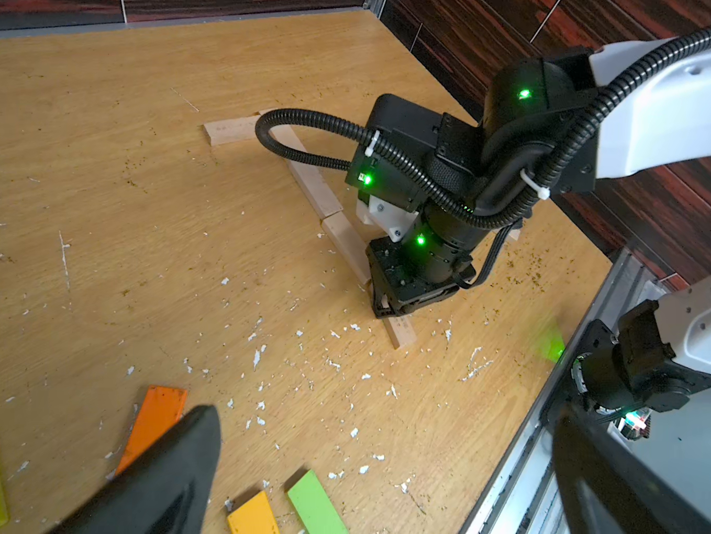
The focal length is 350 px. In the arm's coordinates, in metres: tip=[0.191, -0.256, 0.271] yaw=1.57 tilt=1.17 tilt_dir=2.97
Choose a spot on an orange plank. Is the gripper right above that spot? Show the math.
Orange plank: pixel (152, 419)
Where the gripper would land: (261, 488)
Gap right in the picture ≈ -0.092 m
Gap up in the picture ≈ 0.039 m
Picture right, in the arm's axes = (cos(yaw), sin(yaw)) = (cos(1.57), sin(1.57)) = (0.001, 1.000)
Picture up, in the arm's axes = (-sin(yaw), cos(yaw)) = (-1.000, 0.001)
Move = gap right × picture right + gap up × picture up = -0.092 × (0.001, 1.000) + 0.039 × (-1.000, 0.001) = (-0.039, -0.092) m
Target = tip + move = (0.191, -0.256) + (-0.039, -0.092) = (0.152, -0.348) m
Distance to move = √((-0.039)² + (-0.092)²) = 0.100 m
Lined up (within 0.02 m)? 0.100 ≥ 0.02, so no
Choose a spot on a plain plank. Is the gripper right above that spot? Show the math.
Plain plank: pixel (401, 331)
Where the gripper would land: (261, 488)
Gap right in the picture ≈ 0.124 m
Gap up in the picture ≈ 0.135 m
Picture right, in the arm's axes = (cos(yaw), sin(yaw)) = (cos(1.57), sin(1.57)) = (0.001, 1.000)
Picture up, in the arm's axes = (-sin(yaw), cos(yaw)) = (-1.000, 0.001)
Move = gap right × picture right + gap up × picture up = 0.124 × (0.001, 1.000) + 0.135 × (-1.000, 0.001) = (-0.135, 0.124) m
Target = tip + move = (0.191, -0.256) + (-0.135, 0.124) = (0.056, -0.132) m
Distance to move = √((-0.135)² + 0.124²) = 0.183 m
Lined up (within 0.02 m)? 0.183 ≥ 0.02, so no
